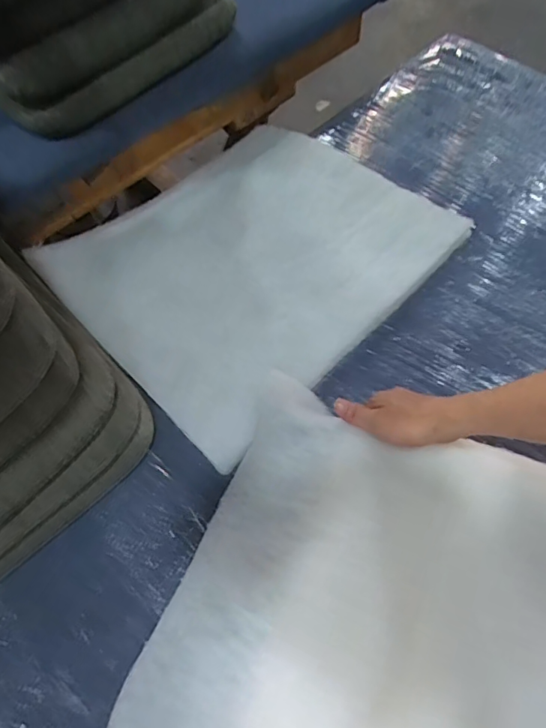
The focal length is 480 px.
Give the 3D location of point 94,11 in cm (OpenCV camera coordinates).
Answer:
(-25.7, -50.8, 68.6)

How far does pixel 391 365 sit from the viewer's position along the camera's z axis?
27.37 inches

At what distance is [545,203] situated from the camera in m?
0.815

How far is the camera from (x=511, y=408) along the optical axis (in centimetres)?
45.6

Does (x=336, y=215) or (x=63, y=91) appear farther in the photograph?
(x=336, y=215)

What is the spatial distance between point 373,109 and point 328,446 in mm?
731

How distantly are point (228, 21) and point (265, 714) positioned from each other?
1.004 metres

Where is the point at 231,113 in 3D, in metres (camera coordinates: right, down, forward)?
(-0.085, -0.509, 0.967)

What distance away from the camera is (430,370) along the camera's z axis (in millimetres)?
689

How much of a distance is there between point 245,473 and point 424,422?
0.751 ft

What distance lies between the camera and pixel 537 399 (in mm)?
438

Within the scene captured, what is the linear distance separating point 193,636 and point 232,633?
0.049 meters

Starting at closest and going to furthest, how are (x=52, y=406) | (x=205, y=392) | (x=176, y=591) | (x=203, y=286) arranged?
(x=52, y=406)
(x=176, y=591)
(x=205, y=392)
(x=203, y=286)

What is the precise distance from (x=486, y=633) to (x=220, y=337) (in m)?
0.478

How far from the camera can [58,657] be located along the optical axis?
538 millimetres

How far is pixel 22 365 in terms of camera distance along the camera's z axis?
39.0 cm

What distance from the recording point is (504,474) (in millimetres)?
541

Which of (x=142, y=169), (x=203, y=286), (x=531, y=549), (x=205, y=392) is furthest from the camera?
(x=142, y=169)

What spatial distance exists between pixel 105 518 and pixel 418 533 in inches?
15.04

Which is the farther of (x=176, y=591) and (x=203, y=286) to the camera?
(x=203, y=286)

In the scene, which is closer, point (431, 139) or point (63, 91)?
point (63, 91)

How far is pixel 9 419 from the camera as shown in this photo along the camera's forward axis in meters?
0.424

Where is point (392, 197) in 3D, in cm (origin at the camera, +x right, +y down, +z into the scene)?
(20.6, -28.6, 81.9)
